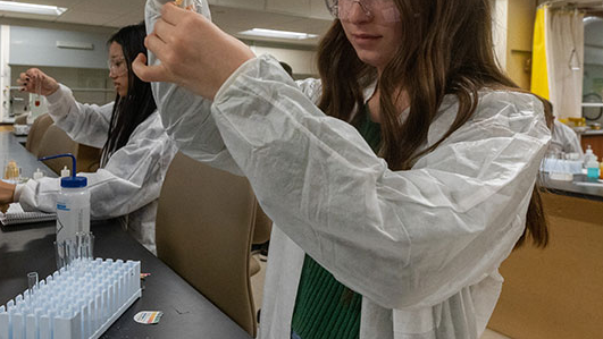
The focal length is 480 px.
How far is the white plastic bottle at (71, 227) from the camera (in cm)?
109.9
